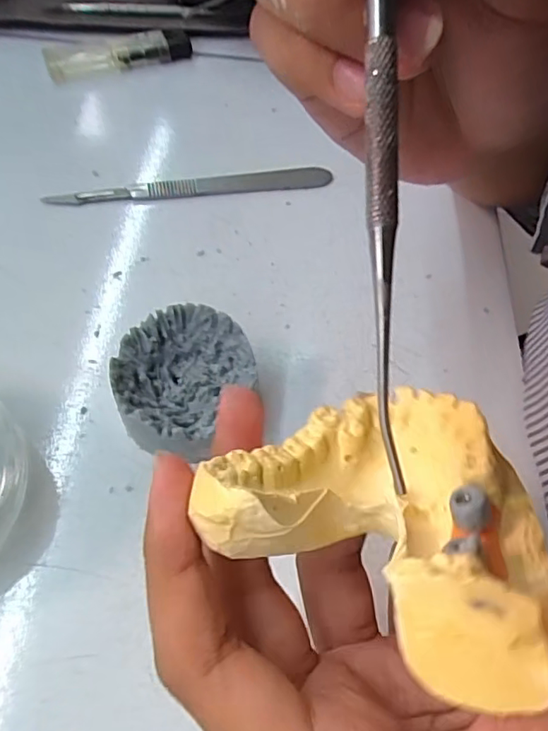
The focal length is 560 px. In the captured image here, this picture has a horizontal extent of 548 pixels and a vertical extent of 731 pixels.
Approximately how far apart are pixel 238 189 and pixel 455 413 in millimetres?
191

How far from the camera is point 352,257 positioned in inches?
10.29

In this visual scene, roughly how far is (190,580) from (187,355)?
11.3 cm

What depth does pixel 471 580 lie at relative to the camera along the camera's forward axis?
8.2 cm

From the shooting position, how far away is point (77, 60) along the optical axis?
1.027ft

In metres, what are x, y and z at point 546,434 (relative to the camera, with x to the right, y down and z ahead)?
(0.109, 0.028, 0.224)

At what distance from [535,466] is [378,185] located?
6.76 inches

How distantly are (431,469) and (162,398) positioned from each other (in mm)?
112

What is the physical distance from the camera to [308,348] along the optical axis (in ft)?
0.774

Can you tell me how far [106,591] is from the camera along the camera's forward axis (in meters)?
0.184

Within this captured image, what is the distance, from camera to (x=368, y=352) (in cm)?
23.5

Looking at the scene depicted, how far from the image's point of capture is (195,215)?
270mm

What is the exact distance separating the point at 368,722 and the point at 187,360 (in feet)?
0.445

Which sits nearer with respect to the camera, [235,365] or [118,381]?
[118,381]

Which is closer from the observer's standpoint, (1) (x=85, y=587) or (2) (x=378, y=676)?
(2) (x=378, y=676)

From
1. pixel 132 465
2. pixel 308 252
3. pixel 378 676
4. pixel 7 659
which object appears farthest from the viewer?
pixel 308 252

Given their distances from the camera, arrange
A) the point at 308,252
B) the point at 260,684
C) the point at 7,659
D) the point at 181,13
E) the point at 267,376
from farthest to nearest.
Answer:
the point at 181,13 → the point at 308,252 → the point at 267,376 → the point at 7,659 → the point at 260,684

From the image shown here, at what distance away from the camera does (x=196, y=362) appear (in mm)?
216

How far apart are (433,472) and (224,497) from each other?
48 millimetres

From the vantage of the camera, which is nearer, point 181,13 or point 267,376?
point 267,376

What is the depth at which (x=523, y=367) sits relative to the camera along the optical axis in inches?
9.33

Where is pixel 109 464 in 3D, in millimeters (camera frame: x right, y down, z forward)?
(-60, 36, 205)

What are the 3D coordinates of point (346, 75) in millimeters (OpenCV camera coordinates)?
(13, -54, 104)
